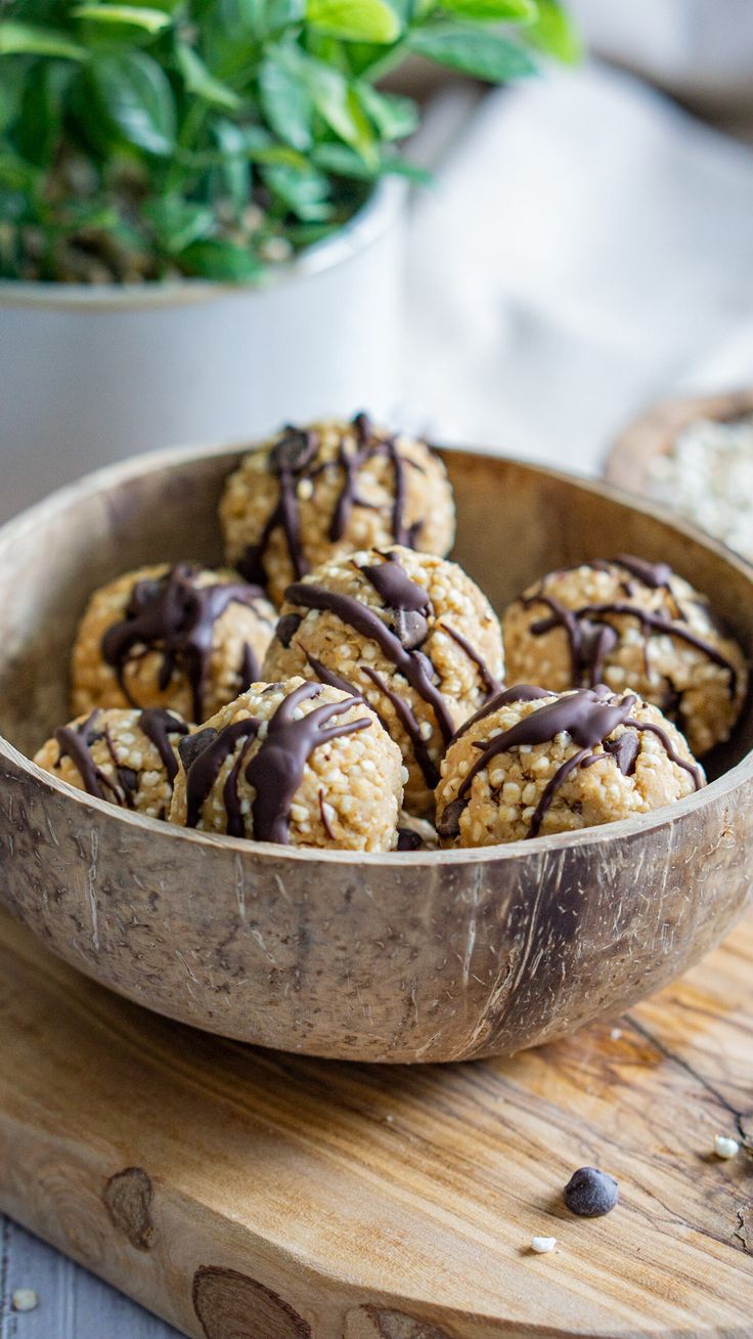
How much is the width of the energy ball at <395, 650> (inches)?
1.4 inches
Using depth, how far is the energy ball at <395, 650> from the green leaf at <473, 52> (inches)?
6.8 inches
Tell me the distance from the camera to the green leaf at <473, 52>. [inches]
18.8 inches
